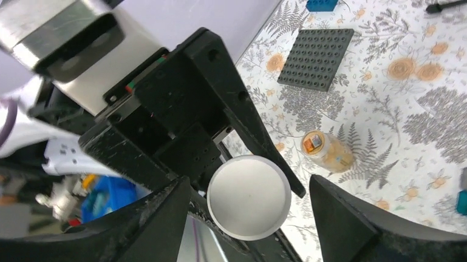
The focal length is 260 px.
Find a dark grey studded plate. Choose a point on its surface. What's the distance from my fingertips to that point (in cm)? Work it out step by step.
Where the fingertips would meet: pixel (249, 180), depth ≈ 14.9 cm
Dark grey studded plate: pixel (315, 59), depth ≈ 52.5 cm
Forward = object depth − fingertip depth = 52.5 − 14.9 = 37.6 cm
Right of the fingertips ≈ 13.0 cm
Down from the fingertips ≈ -19.8 cm
Straight-line distance = √(forward² + right² + down²) = √(37.6² + 13.0² + (-19.8)²) = 44.4 cm
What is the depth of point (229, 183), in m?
0.136
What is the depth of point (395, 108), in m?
0.406
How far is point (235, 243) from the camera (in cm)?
17.8
